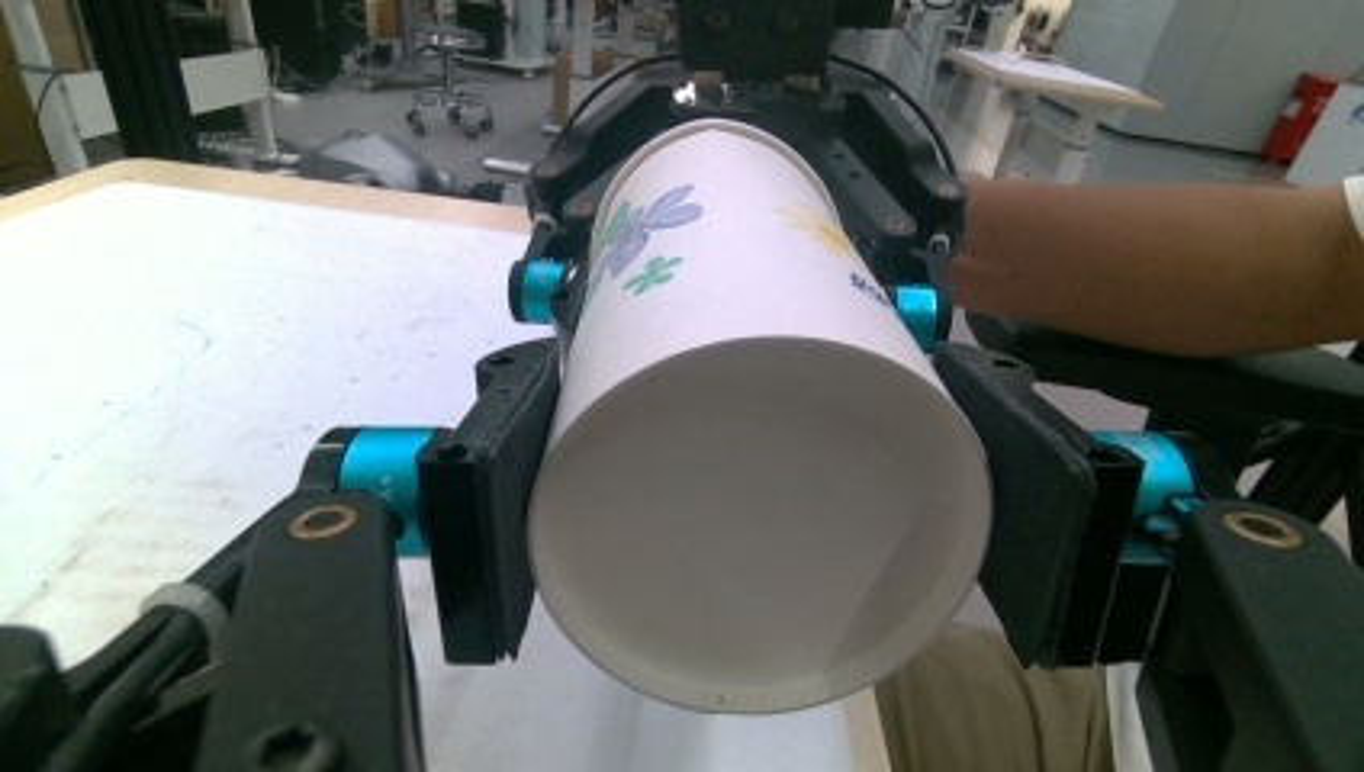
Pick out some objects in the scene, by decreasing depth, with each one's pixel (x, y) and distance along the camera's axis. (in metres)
1. red box: [1310, 94], 4.147 m
2. white wooden table: [973, 65], 3.086 m
3. white wooden table: [175, 342], 0.350 m

